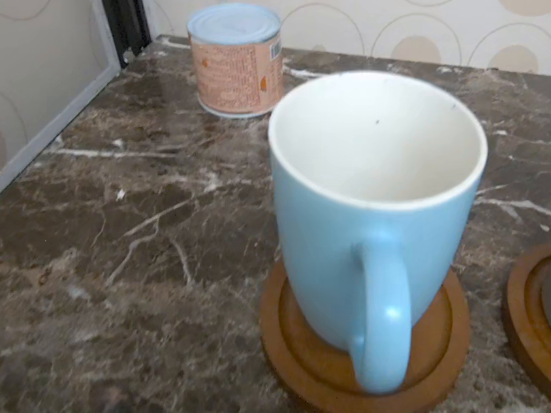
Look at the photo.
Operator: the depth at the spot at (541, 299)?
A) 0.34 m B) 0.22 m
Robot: B
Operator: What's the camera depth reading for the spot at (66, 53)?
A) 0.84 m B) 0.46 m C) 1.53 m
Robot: B
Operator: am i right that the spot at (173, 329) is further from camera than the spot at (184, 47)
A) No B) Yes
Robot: A
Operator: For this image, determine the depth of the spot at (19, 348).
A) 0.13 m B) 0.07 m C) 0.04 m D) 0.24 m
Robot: D
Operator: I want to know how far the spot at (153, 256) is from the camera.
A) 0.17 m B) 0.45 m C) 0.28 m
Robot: C
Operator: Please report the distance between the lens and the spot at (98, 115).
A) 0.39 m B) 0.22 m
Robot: A
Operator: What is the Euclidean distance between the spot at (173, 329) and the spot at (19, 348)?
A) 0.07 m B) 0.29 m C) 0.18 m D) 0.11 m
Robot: A
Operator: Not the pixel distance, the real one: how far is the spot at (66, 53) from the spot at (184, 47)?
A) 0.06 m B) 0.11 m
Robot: B
